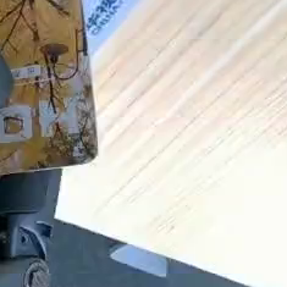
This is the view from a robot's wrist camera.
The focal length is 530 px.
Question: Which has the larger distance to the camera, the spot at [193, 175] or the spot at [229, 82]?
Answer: the spot at [193, 175]

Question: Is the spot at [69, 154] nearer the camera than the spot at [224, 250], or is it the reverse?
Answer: the spot at [69, 154]

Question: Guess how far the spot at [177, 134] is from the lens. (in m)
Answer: about 0.221 m

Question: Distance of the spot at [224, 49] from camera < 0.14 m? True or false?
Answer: false

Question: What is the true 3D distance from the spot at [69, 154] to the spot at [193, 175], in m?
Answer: about 0.132 m

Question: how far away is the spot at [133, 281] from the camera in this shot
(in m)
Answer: about 1.789 m

